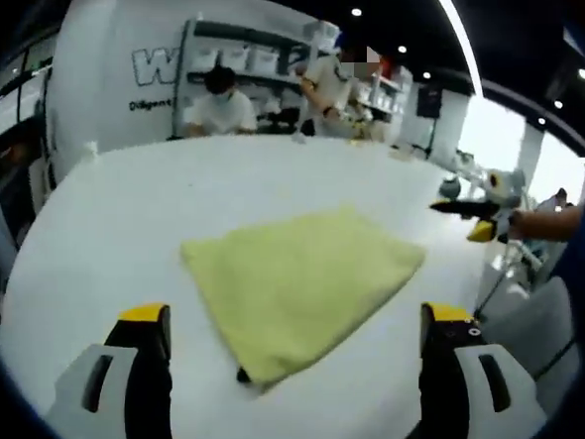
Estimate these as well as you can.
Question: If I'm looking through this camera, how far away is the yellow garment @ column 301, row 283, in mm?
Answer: 274 mm

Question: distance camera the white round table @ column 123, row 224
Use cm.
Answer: 30.8 cm

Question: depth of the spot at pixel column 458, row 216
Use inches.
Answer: 23.9 in

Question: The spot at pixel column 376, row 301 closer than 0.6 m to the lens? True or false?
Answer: true

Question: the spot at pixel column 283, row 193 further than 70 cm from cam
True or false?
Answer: false

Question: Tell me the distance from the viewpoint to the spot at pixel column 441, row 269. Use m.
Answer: 0.335 m

